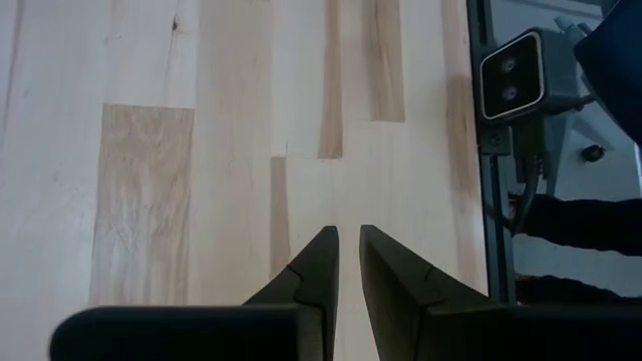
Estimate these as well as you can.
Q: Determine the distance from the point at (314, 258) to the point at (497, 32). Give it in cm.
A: 25.4 cm
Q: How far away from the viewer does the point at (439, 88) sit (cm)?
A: 22.4 cm
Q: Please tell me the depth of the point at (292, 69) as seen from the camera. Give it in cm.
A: 20.1 cm
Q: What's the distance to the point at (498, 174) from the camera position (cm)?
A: 22.6 cm
